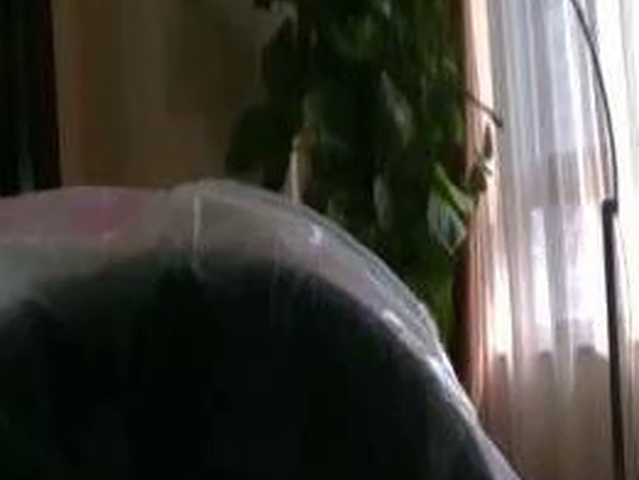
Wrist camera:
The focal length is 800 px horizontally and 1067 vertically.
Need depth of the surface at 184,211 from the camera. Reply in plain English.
The surface at 184,211 sits 0.24 meters from the camera.
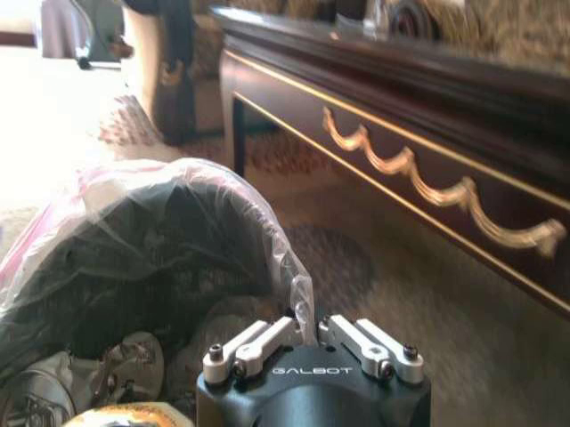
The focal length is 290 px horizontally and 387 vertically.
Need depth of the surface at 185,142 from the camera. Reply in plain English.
The surface at 185,142 sits 1.46 meters from the camera.
